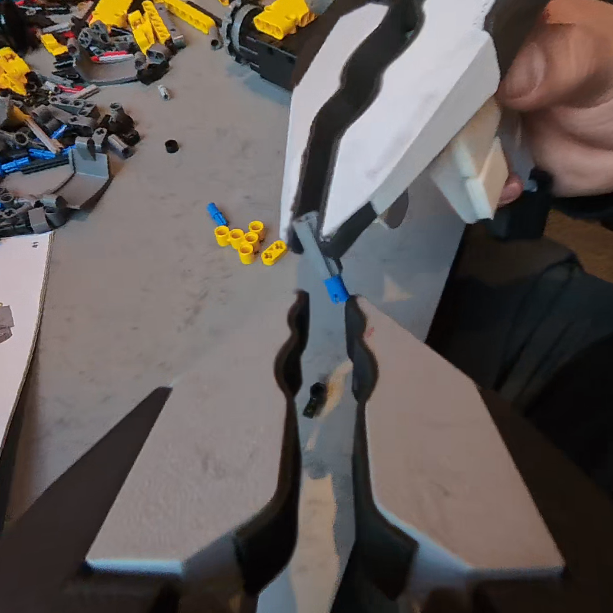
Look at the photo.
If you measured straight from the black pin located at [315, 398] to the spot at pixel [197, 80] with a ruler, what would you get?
approximately 0.250 m
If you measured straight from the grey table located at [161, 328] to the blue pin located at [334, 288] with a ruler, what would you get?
approximately 0.128 m
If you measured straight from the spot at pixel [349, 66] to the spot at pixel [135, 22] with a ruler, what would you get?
approximately 0.292 m
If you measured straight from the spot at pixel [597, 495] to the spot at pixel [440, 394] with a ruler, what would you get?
approximately 0.031 m
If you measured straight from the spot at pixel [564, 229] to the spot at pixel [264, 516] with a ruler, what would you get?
approximately 1.245 m
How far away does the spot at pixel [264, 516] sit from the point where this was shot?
approximately 0.068 m
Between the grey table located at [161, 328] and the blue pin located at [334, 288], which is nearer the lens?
the blue pin
